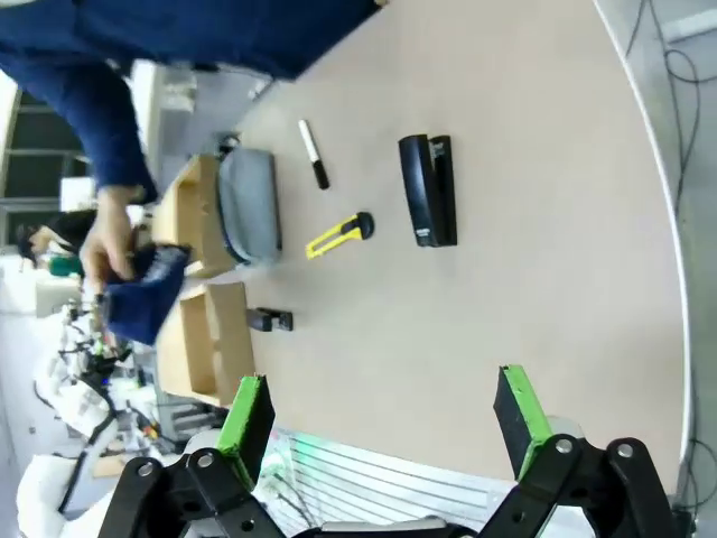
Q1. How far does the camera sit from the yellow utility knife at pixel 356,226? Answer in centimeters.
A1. Its depth is about 53.0 cm.

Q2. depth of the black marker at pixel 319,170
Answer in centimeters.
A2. 58.7 cm from the camera.

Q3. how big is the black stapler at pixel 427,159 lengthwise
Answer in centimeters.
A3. It comes to about 11.3 cm.

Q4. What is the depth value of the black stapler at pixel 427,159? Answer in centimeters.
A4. I'd say 39.4 cm.

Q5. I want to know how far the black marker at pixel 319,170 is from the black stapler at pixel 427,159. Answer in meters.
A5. About 0.234 m.

